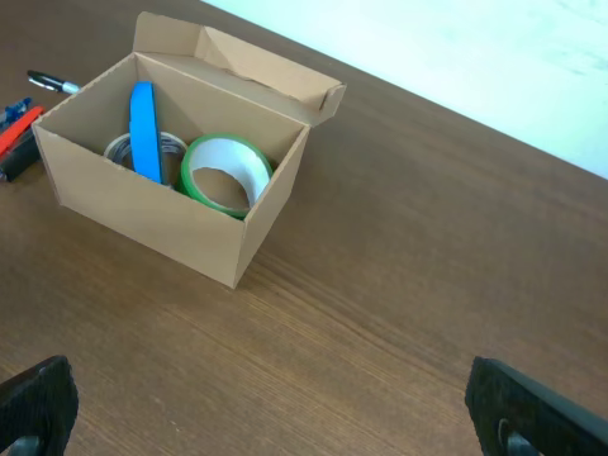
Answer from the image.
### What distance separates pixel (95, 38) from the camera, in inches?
22.0 in.

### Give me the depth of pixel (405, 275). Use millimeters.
433 mm.

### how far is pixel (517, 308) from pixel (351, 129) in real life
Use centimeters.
29.1 cm.

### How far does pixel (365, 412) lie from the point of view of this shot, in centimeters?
34.0 cm.

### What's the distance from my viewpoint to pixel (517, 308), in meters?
0.440 m.

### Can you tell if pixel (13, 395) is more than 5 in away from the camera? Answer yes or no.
No.

